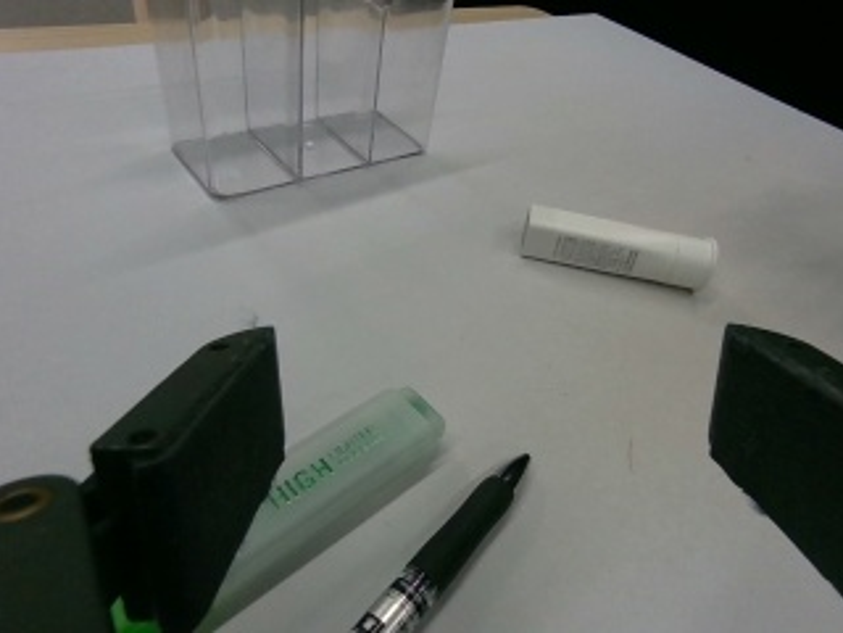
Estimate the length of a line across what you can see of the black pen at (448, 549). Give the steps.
True size ≈ 1.1 cm
Edges: (432, 535), (464, 563)
Size in pixels = √((464 − 432)² + (563 − 535)²) = 43 px
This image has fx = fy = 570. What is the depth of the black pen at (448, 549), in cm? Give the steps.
Depth = focal length × true size / size in pixels = 570 × 1.1 / 43 = 14.6 cm
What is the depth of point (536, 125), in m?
0.393
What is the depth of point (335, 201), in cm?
28.2
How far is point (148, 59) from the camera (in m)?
0.358
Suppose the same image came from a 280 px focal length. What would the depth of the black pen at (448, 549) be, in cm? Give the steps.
Depth = focal length × true size / size in pixels = 280 × 1.1 / 43 = 7.2 cm
